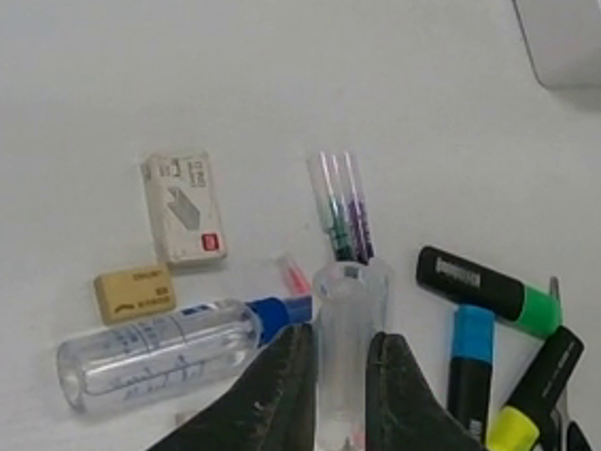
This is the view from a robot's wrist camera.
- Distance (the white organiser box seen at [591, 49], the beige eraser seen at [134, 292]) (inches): 14
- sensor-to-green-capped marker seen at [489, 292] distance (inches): 19
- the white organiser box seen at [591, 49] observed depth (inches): 22
